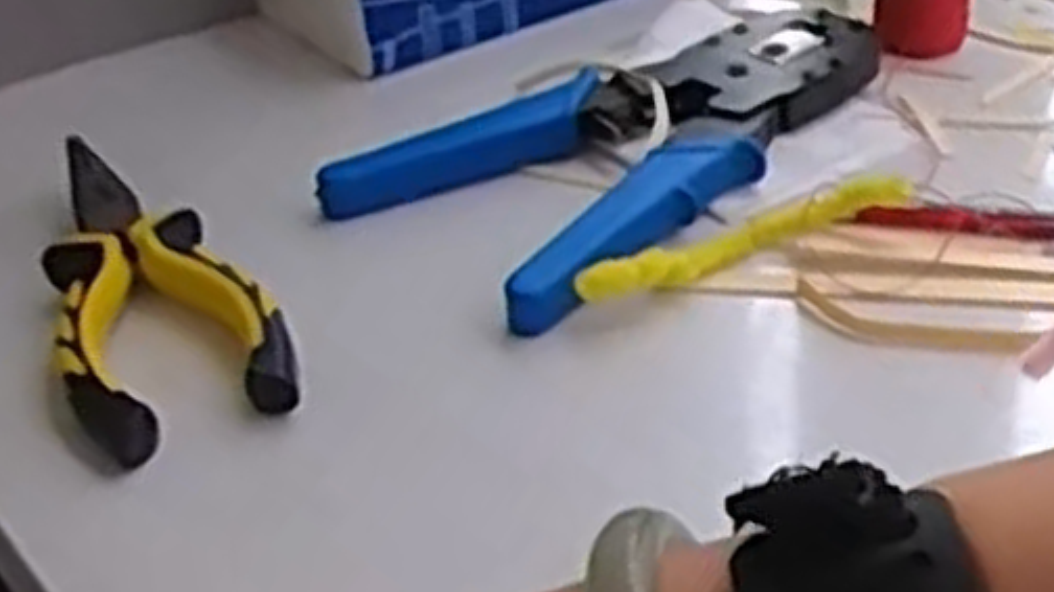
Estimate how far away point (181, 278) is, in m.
0.443
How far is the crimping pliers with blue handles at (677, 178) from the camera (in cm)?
52.4
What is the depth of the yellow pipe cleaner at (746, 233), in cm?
46.8
